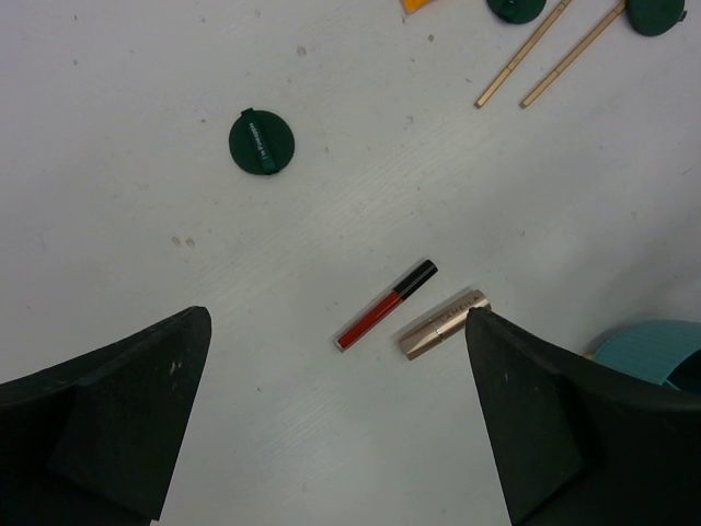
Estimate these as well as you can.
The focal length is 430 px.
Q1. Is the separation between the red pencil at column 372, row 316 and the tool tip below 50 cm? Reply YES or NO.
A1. YES

